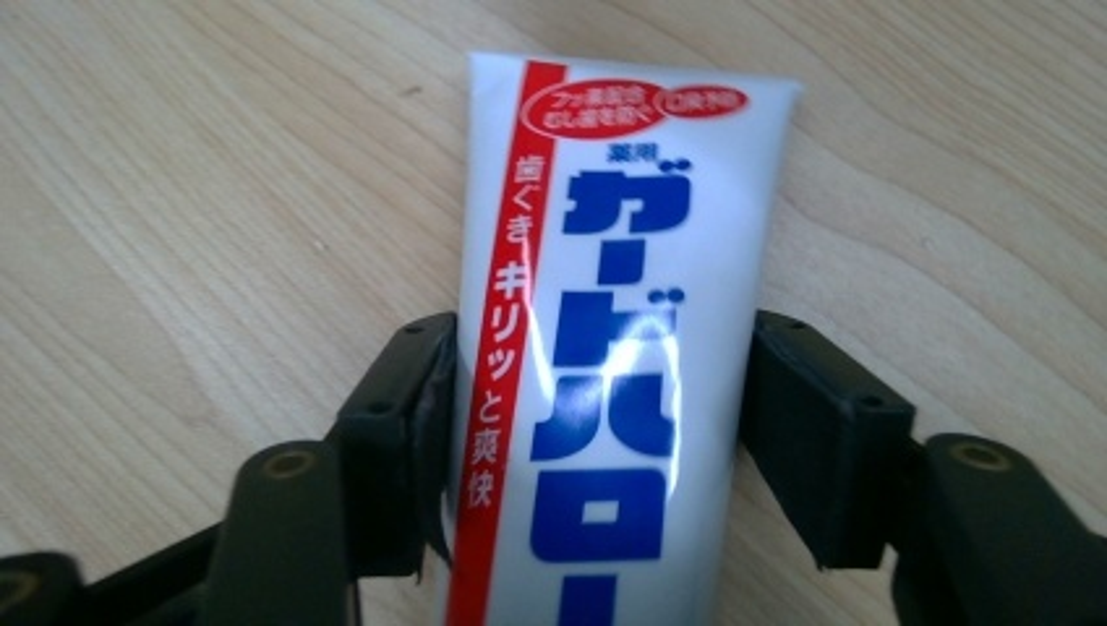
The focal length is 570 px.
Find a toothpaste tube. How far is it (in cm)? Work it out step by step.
Position in the image: (625, 152)
Edges: (461, 338), (745, 356)
Size in pixels = sqrt((745 - 461)^2 + (356 - 338)^2) = 285 px
Physical size: about 4.2 cm
Distance = focal length * physical size / size in pixels = 570 * 4.2 / 285 = 8.4 cm
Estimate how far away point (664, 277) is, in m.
0.081
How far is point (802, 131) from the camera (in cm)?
11.6
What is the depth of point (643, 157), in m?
0.083
